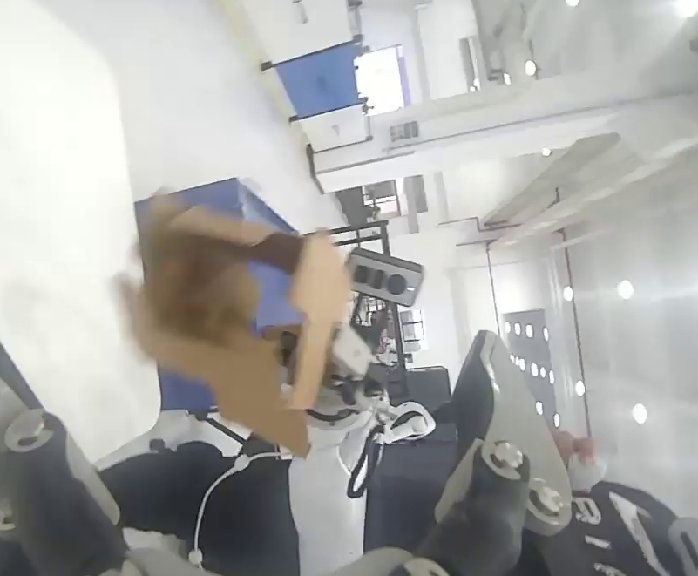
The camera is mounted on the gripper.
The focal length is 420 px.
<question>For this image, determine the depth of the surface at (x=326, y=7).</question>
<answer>approx. 408.4 cm</answer>
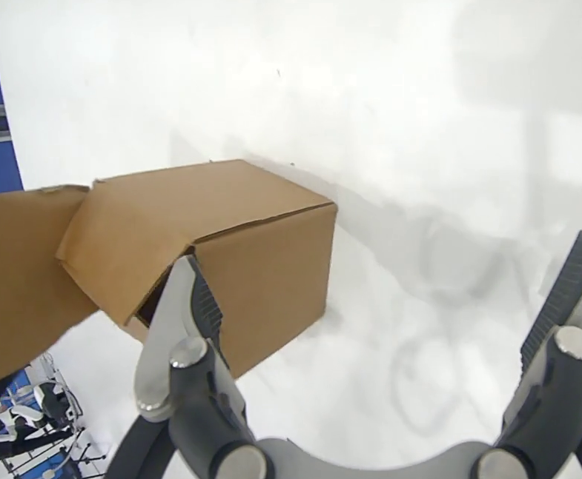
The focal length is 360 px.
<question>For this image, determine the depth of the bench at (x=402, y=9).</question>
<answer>approx. 13.1 cm</answer>
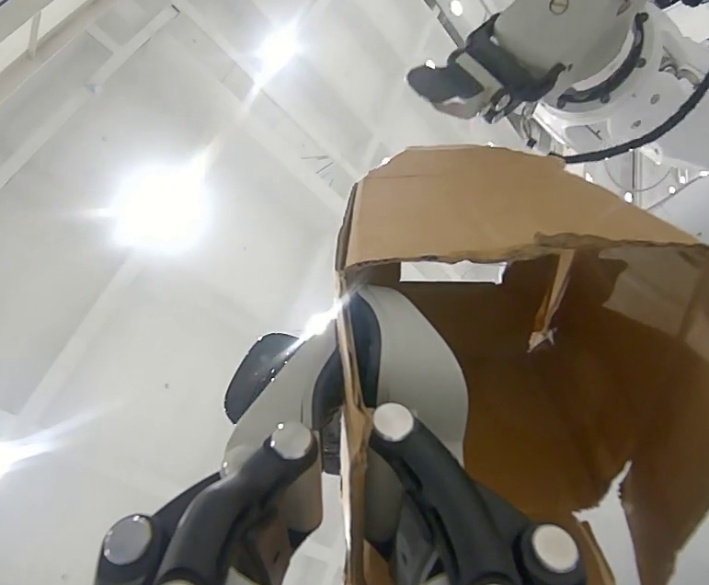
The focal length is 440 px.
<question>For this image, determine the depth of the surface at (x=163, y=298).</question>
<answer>approx. 363.4 cm</answer>
